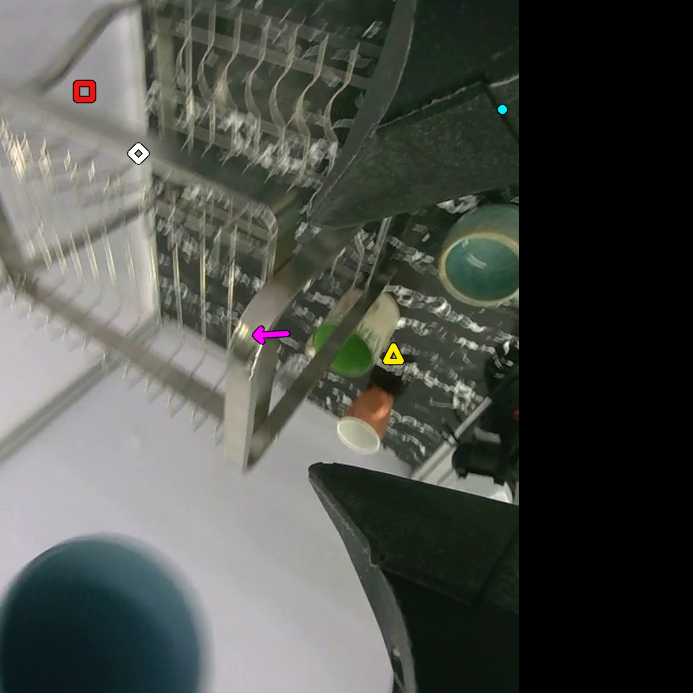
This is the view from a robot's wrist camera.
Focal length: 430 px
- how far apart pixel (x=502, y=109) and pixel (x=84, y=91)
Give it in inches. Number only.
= 28.5
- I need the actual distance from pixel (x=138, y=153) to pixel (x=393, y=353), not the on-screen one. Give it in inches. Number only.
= 22.7
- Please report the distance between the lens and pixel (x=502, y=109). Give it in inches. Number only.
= 3.0
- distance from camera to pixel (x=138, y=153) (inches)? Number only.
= 10.5
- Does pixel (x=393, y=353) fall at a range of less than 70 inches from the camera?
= Yes
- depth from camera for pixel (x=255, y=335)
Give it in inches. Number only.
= 9.6
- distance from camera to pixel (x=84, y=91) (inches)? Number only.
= 25.0
